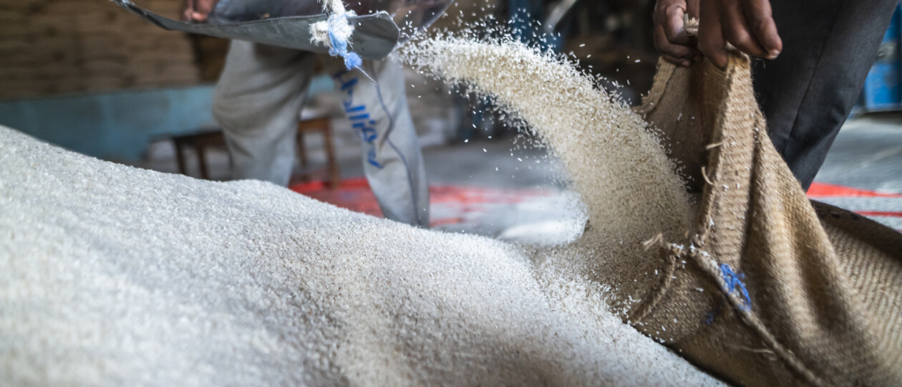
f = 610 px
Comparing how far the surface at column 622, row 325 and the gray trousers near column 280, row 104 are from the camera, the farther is the gray trousers near column 280, row 104.
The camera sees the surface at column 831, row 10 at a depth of one hundred one centimetres.
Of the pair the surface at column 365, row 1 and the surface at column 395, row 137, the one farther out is the surface at column 395, row 137.
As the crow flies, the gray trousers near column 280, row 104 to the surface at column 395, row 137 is thirty-two centimetres.
